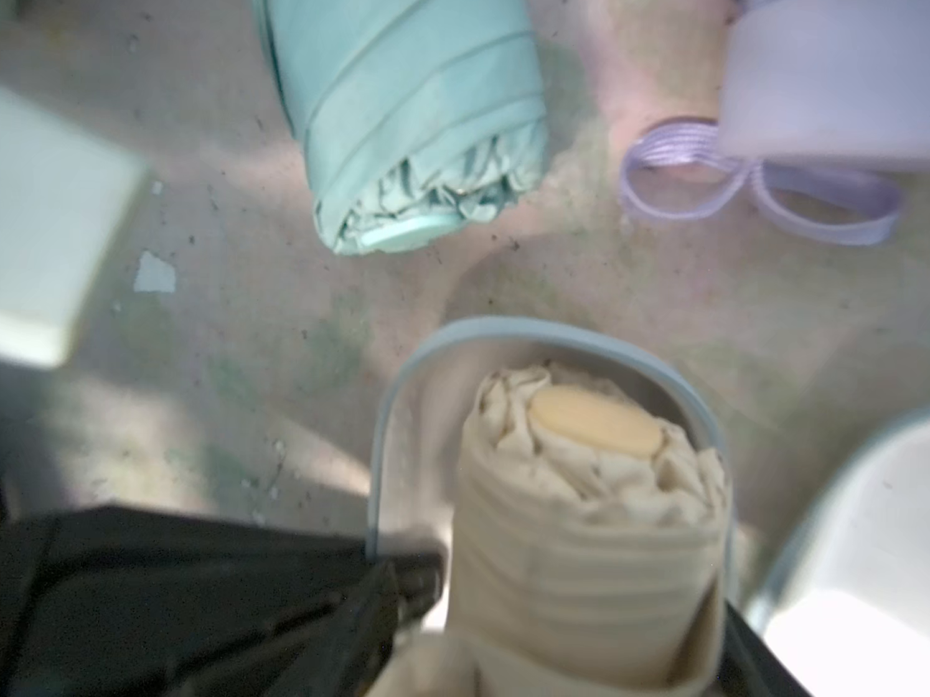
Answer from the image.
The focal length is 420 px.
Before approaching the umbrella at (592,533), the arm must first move 10mm to the right and 36mm up.
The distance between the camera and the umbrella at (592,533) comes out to 62mm.
